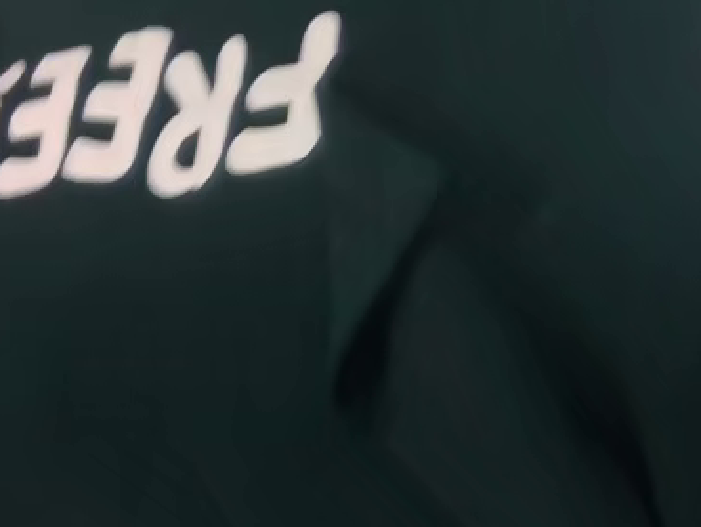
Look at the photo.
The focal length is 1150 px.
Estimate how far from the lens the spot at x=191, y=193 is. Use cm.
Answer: 37.3 cm.
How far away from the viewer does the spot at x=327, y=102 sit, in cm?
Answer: 35.2 cm.
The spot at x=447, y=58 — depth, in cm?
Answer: 32.9 cm.
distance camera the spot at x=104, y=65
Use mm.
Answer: 432 mm.
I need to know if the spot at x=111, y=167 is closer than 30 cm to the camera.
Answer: No.
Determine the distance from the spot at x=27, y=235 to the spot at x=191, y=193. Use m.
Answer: 0.079 m.
